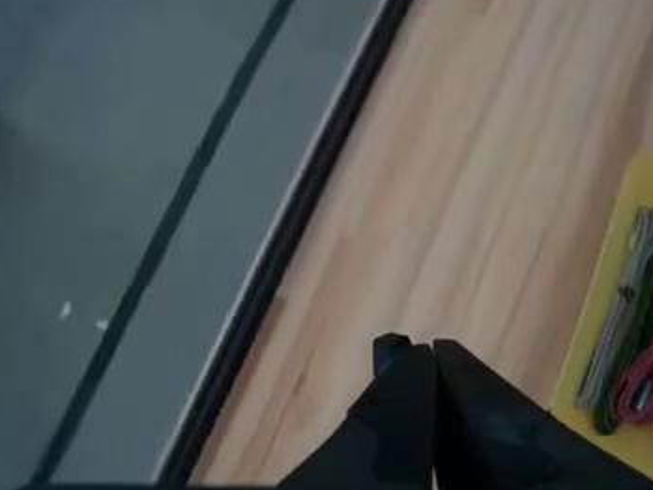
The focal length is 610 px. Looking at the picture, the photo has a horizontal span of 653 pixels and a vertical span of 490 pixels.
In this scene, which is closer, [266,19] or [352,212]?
[352,212]

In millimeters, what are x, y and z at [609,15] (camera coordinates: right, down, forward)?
(264, -214, 550)

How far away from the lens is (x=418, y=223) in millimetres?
558

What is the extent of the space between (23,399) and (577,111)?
1832mm

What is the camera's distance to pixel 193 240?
5.879 feet

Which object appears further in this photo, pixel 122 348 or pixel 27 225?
pixel 27 225

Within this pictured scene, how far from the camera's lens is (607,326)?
17.28 inches

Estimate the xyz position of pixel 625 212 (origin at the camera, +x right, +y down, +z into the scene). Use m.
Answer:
(0.245, -0.027, 0.475)

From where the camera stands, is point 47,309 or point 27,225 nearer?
point 47,309

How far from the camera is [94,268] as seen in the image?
1.927 meters

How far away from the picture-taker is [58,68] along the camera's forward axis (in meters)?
2.403

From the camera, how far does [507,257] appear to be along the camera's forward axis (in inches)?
20.00

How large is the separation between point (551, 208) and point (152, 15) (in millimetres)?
2105

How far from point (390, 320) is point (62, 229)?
1778 millimetres

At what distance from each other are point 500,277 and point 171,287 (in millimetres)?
1396

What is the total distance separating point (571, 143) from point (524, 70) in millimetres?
95

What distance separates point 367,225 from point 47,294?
1.675 meters

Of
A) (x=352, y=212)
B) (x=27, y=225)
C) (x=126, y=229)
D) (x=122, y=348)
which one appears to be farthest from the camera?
(x=27, y=225)

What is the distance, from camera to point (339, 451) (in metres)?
0.065

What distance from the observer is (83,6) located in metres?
2.490

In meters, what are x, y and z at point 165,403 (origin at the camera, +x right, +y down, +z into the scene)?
(-0.422, 0.420, 1.629)

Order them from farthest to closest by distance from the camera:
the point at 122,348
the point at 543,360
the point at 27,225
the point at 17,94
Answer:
the point at 17,94
the point at 27,225
the point at 122,348
the point at 543,360

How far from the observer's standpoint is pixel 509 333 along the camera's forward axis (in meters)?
0.483
